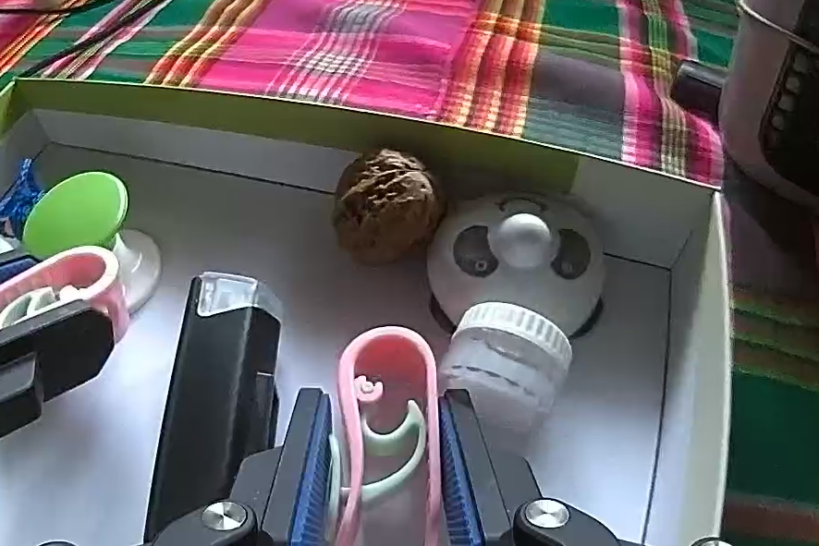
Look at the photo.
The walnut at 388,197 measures 3cm across.
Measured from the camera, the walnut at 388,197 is 14cm away.
